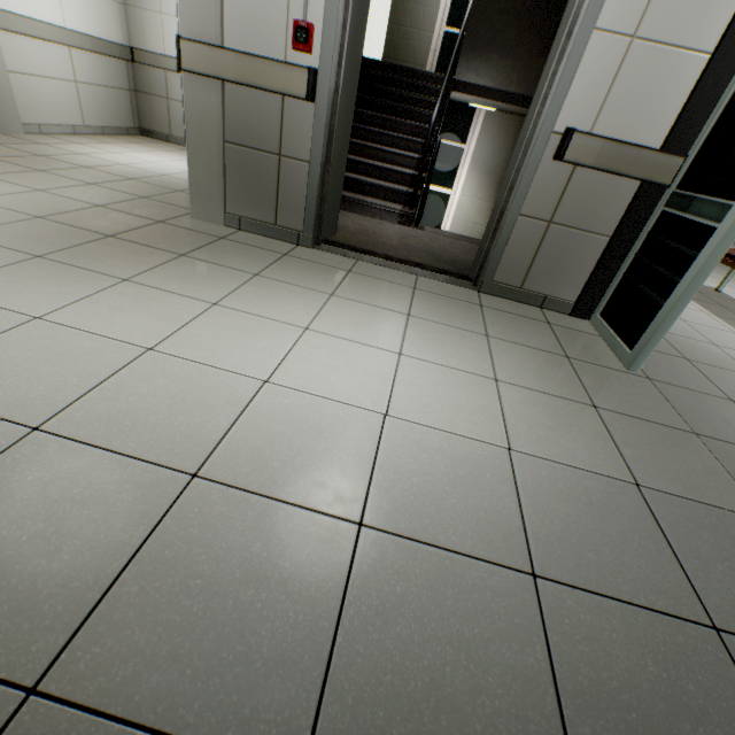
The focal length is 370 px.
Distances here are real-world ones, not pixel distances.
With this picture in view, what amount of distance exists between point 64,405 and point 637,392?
2.63 metres

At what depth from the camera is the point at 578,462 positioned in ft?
4.78

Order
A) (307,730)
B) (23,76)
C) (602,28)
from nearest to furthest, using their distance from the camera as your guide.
(307,730)
(602,28)
(23,76)

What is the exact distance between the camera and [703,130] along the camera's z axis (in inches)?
85.0

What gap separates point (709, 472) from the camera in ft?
5.15

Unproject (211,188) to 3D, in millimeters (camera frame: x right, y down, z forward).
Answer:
(-1220, -1400, 2881)

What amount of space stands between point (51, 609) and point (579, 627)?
1205mm

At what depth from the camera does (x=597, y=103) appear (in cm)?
223

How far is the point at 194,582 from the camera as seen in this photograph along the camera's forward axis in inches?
33.1

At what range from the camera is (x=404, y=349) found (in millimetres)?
1927

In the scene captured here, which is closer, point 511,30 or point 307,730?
point 307,730

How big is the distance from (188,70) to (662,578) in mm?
3628

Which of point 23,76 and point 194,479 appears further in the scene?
point 23,76

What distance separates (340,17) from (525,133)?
1.41m

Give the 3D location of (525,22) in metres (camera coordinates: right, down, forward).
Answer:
(1.93, -4.22, 4.50)

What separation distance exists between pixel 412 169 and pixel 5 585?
5308 millimetres

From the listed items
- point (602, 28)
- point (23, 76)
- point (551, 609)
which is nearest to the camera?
point (551, 609)

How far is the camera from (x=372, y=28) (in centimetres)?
598

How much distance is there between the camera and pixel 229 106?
8.50 ft

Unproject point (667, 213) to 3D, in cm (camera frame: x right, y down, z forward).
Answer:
(190, -98, 232)

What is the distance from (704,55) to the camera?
2041mm

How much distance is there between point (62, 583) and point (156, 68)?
7391 millimetres
